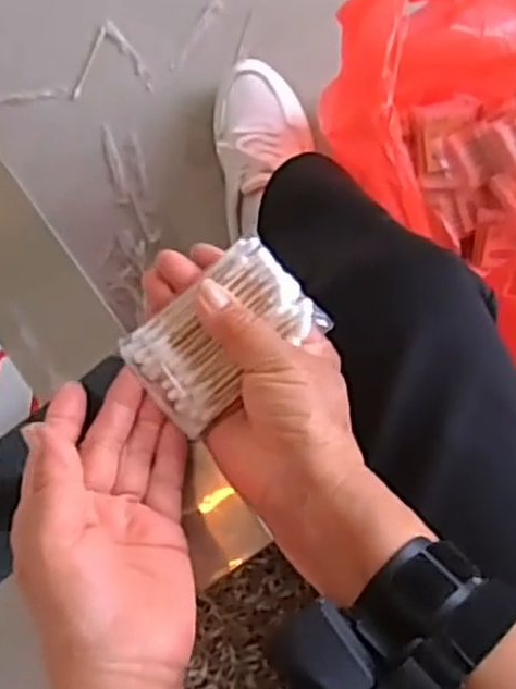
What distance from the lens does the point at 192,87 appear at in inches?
35.27

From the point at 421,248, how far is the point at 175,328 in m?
0.142

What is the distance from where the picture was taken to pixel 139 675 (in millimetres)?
318

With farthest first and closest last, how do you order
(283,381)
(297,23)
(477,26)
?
(297,23) > (477,26) > (283,381)

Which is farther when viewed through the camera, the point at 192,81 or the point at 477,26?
the point at 192,81

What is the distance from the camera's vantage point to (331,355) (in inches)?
15.93

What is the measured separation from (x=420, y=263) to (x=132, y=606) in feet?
0.756

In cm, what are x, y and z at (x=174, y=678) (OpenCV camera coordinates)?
(-3.4, 13.8, 32.8)

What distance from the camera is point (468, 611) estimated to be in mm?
322

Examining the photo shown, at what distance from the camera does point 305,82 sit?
88.9 cm

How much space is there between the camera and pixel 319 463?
1.170ft

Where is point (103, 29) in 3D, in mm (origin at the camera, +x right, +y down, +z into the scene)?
(-161, -330, 912)

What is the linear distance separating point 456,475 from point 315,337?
96mm

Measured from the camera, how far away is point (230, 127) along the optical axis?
830 millimetres

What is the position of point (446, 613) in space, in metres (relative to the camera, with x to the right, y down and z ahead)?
(0.077, 0.110, 0.319)

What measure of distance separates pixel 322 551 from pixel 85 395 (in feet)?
0.481

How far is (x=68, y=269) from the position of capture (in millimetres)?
428

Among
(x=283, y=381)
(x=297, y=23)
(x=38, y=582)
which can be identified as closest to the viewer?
(x=38, y=582)

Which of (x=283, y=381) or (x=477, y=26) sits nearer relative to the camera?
(x=283, y=381)

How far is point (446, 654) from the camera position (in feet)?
1.002

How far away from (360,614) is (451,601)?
38mm

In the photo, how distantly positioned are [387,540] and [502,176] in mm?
543

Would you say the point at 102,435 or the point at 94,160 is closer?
the point at 102,435
